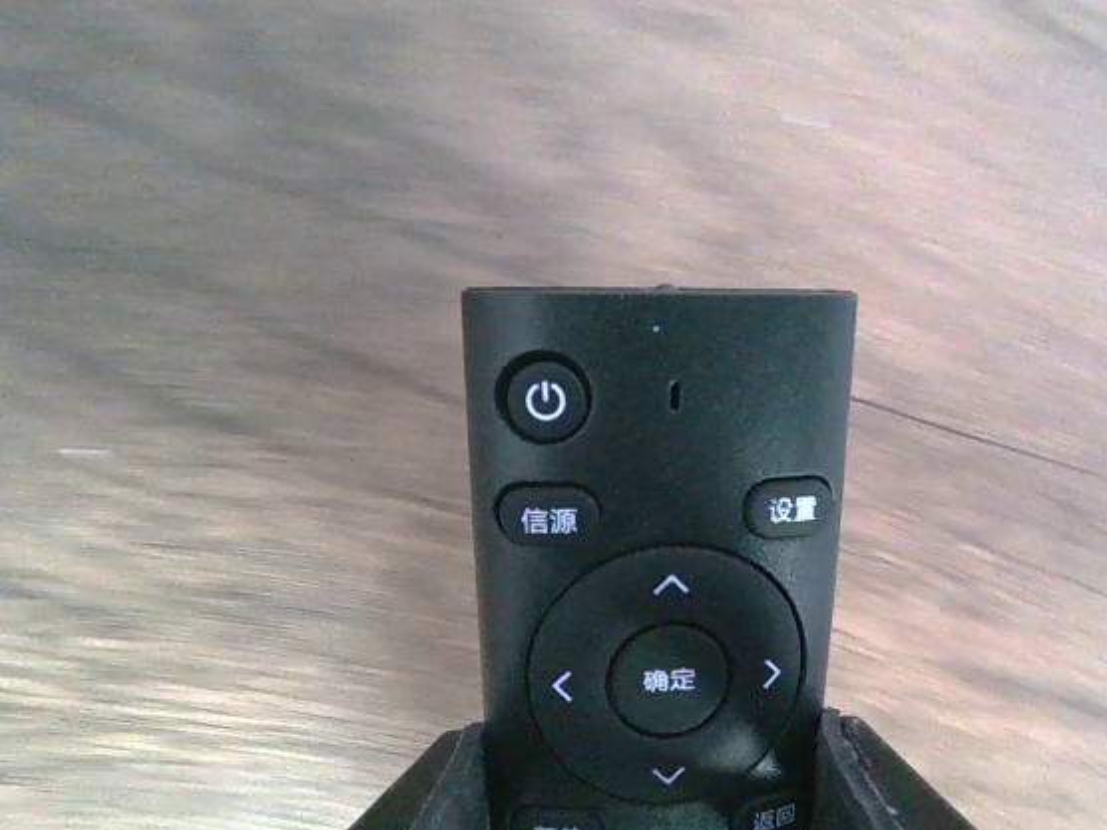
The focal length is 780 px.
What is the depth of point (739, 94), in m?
0.196
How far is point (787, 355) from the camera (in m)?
0.078
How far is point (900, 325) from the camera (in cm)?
22.3
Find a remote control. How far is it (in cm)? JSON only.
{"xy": [658, 428], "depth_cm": 7.6}
